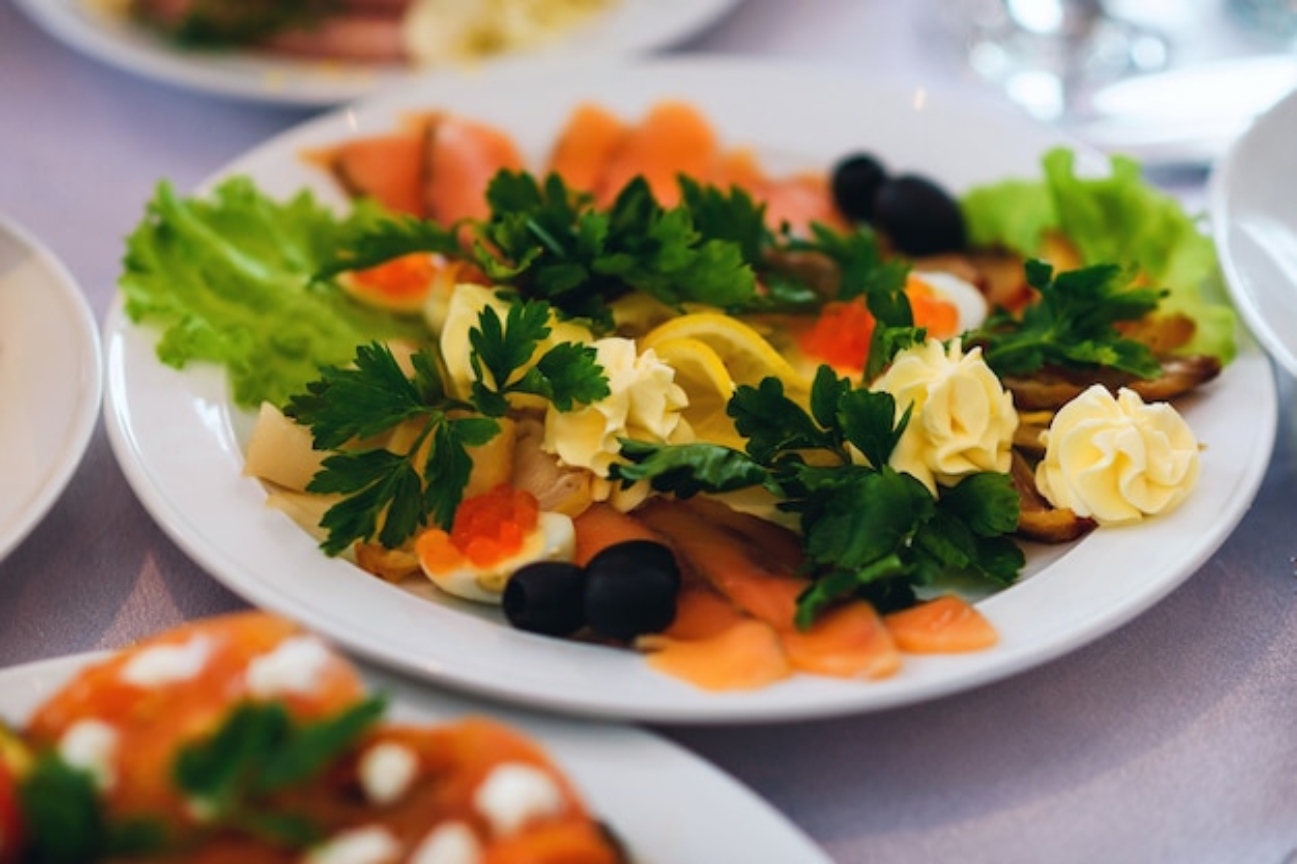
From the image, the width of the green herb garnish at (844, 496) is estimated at 60 mm.
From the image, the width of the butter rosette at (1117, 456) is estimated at 38 mm.
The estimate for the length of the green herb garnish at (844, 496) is 103 mm.
